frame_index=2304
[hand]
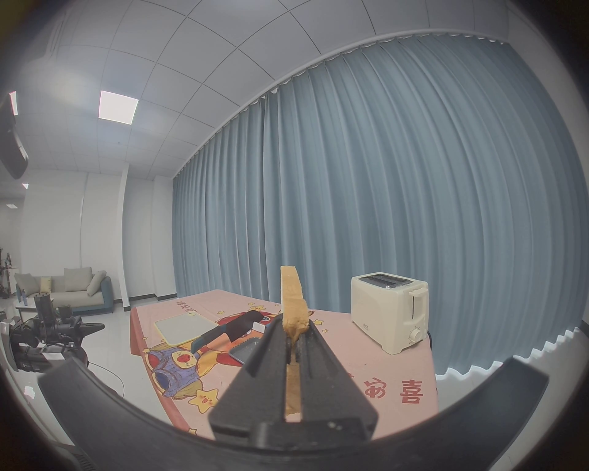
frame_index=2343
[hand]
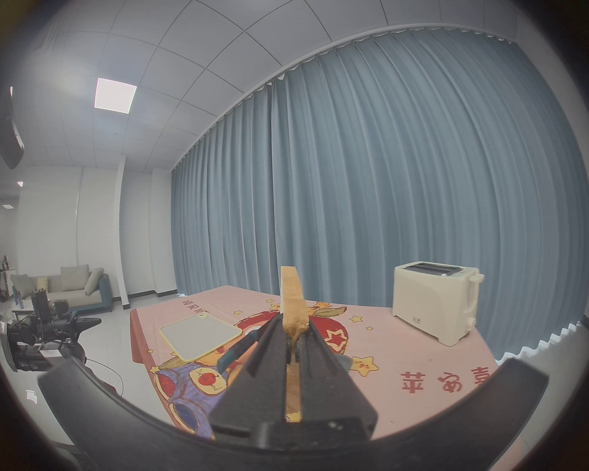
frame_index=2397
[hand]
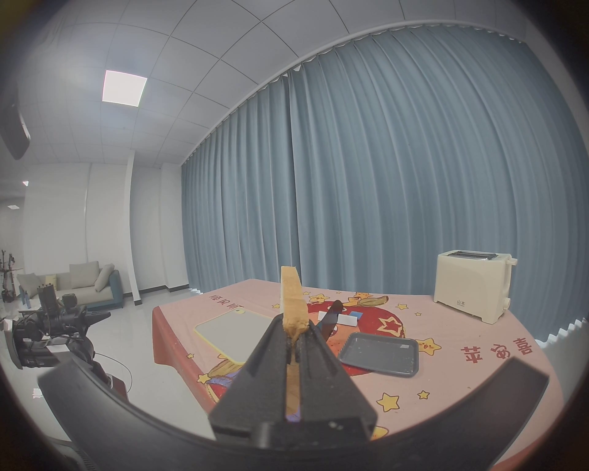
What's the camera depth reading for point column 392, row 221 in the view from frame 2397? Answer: ~0.93 metres.
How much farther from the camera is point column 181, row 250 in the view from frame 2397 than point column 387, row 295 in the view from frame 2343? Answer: 2.17 metres.
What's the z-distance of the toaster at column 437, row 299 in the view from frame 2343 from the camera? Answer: ~0.27 metres.
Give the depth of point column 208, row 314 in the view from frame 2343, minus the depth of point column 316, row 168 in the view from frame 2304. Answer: -0.65 metres.
